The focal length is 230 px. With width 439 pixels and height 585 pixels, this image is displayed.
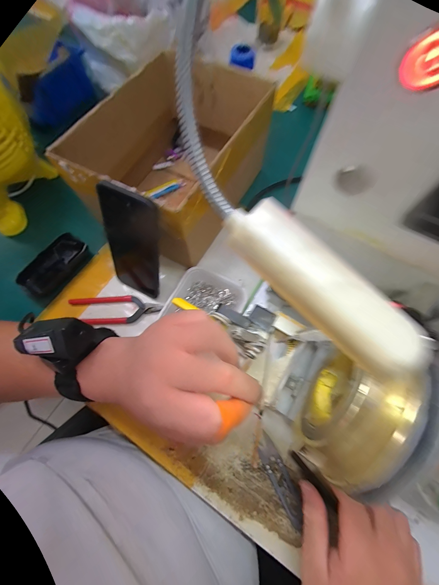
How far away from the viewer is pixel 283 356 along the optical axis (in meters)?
0.31

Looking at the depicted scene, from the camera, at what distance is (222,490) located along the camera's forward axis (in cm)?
28.1

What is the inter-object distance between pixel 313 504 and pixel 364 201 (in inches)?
11.42

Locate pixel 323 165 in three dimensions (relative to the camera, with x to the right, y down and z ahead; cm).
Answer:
(6.5, -7.9, 14.5)

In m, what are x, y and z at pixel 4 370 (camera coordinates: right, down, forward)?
(-0.219, 0.080, 0.236)

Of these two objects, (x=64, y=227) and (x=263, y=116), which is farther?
(x=64, y=227)

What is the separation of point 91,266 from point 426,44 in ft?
1.41

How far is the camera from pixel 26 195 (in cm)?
44.2

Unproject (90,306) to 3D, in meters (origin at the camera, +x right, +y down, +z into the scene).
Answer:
(-0.204, 0.023, 0.366)

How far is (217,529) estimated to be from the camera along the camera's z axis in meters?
0.29

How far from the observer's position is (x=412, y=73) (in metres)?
0.09

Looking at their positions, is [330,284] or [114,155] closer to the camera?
[330,284]

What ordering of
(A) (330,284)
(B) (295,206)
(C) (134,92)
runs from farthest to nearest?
(C) (134,92)
(B) (295,206)
(A) (330,284)

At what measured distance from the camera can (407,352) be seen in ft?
0.26

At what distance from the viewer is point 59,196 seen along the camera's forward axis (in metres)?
0.44

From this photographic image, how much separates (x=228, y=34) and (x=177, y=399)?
0.91m

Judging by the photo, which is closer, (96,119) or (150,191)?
(96,119)

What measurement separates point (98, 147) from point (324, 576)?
0.57 meters

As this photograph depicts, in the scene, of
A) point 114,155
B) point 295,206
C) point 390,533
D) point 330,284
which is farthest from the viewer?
point 114,155

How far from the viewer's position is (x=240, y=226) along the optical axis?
8.1 centimetres

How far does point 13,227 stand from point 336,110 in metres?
0.50

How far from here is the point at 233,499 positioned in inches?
10.95

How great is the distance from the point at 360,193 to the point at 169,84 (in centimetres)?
41.8
